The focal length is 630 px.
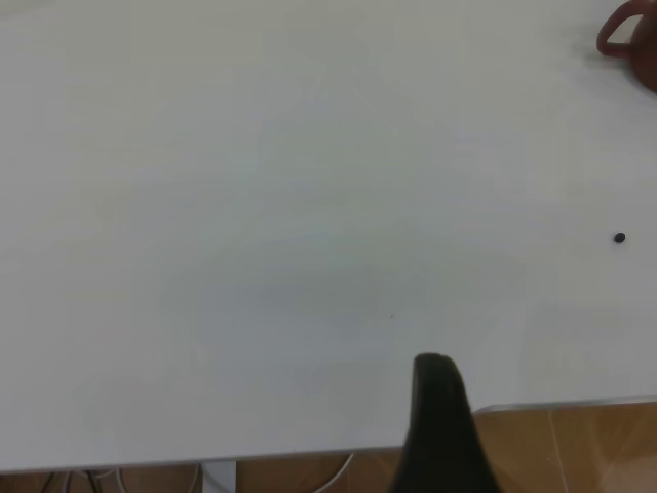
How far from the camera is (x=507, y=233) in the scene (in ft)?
1.73

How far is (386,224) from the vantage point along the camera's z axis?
1.743 ft

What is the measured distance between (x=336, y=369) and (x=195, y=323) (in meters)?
0.12

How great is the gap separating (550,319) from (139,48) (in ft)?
1.49

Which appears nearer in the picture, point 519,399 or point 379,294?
point 519,399

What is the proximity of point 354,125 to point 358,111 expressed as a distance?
0.02m

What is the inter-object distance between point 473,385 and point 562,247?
5.55 inches

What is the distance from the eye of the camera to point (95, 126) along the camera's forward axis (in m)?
0.58

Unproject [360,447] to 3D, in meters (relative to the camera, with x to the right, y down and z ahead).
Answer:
(0.018, 0.139, 0.454)

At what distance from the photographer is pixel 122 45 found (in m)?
0.62

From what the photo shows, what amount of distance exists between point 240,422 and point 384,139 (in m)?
0.28

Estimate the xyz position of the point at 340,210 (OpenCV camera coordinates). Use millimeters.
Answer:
(4, -38, 538)

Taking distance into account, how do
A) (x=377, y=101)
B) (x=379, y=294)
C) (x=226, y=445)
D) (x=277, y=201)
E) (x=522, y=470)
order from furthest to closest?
(x=522, y=470)
(x=377, y=101)
(x=277, y=201)
(x=379, y=294)
(x=226, y=445)

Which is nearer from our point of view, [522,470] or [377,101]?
[377,101]

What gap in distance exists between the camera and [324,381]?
475 millimetres

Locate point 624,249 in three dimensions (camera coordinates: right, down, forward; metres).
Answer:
(0.236, -0.004, 0.518)

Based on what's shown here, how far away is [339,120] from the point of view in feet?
1.89

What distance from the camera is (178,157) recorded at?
1.846 feet

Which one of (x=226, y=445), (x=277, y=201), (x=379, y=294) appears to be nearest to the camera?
(x=226, y=445)

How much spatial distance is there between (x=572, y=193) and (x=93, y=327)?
0.41 metres

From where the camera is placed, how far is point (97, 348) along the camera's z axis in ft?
1.60

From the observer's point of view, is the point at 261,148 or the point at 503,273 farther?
the point at 261,148

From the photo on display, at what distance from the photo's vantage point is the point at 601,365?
0.48 metres
